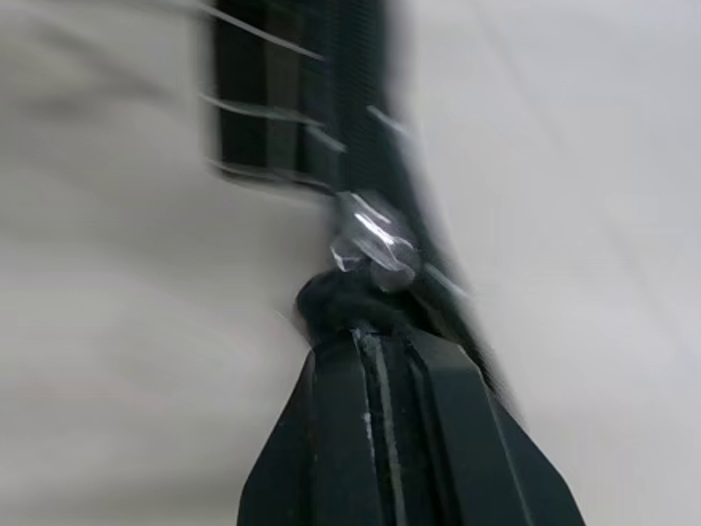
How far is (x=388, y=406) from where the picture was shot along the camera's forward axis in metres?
0.070

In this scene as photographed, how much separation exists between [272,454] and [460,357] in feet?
0.083

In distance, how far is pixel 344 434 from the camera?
2.59 inches

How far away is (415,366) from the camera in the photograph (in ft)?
0.248

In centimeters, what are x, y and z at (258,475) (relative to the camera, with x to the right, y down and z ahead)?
(-1.0, 2.2, 6.5)

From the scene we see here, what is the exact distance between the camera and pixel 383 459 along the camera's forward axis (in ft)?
0.212

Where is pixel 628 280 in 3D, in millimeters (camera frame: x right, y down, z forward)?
(138, 9, 322)

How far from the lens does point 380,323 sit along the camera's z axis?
0.102 meters

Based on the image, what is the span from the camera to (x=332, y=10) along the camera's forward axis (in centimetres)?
11.6

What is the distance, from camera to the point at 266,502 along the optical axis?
6.2 centimetres

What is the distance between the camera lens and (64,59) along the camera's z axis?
253 millimetres

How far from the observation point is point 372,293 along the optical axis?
107 mm

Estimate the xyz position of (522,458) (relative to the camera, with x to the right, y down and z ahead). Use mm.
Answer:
(18, 20, 66)
